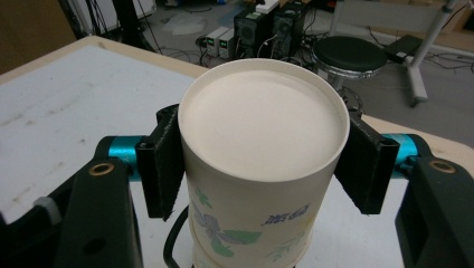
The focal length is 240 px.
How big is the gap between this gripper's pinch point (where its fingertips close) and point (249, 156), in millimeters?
35

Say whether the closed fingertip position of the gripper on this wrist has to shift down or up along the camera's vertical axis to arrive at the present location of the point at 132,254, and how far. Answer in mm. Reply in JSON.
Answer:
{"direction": "down", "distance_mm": 16}

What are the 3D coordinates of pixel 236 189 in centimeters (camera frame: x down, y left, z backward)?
(1.7, 0.0, -7.3)

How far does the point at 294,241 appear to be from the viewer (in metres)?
0.099

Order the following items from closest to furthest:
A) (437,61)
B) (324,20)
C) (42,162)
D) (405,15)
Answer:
(42,162)
(405,15)
(437,61)
(324,20)

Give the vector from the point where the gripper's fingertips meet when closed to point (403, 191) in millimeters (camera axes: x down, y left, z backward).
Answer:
(76, -227, -229)

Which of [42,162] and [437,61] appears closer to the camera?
[42,162]

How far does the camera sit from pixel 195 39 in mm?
2156

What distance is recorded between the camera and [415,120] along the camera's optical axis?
145.2 cm

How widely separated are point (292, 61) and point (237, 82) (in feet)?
6.120

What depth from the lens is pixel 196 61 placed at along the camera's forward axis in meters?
1.904

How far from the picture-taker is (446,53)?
2.026 metres

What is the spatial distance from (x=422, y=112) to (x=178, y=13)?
238.6 cm

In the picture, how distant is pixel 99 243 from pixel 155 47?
225.0cm

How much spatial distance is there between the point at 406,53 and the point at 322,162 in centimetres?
235.6

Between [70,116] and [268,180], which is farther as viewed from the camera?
[70,116]

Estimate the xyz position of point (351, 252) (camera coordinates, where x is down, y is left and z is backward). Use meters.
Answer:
(0.140, -0.136, -0.285)

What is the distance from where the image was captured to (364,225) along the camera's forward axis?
30.8 cm

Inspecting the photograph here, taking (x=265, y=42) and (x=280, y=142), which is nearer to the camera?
(x=280, y=142)

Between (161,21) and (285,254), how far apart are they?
273.9cm

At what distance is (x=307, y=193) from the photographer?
77mm

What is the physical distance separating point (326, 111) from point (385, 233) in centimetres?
28.9

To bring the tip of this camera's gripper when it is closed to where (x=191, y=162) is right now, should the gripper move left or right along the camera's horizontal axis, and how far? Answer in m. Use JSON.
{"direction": "left", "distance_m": 0.024}

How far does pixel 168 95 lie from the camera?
49.9 centimetres

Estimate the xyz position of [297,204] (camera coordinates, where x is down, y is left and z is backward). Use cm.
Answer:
(2.3, -2.0, -7.9)

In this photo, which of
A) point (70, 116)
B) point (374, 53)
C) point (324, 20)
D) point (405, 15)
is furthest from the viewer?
point (324, 20)

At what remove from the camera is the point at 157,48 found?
2051 mm
